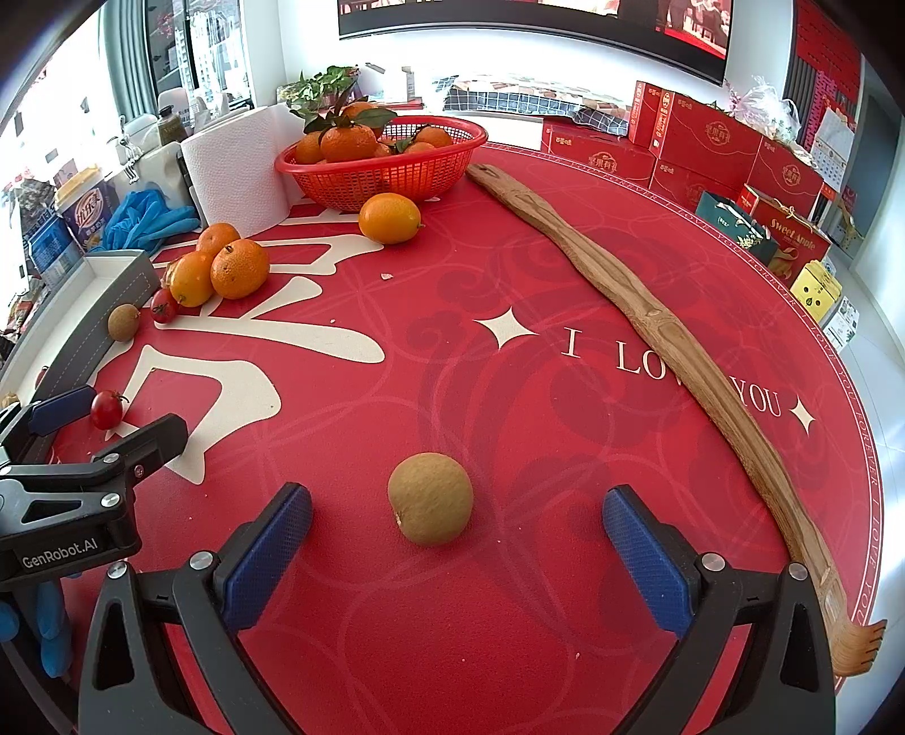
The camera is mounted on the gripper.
Q1. Tell me the width of the round yellow-brown fruit at (431,496) in the real world.
A1. approx. 0.9 inches

Q2. Which is farther from the spot the photo was taken from, the paper roll at (240,190) or the round yellow-brown fruit at (431,496)?
A2. the paper roll

